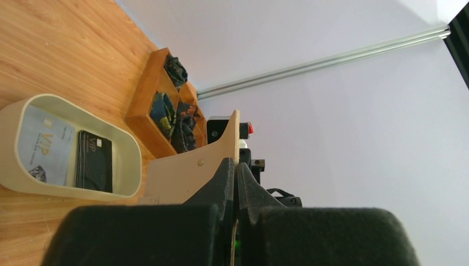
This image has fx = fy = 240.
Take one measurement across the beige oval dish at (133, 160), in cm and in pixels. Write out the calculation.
Actual span ~ 10.9 cm
Opposite edges: (65, 197), (74, 104)
Apparent span = sqrt((74 - 65)**2 + (197 - 104)**2) = 93 px
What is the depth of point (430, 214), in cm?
74.7
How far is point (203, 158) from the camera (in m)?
0.170
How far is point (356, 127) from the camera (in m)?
0.856
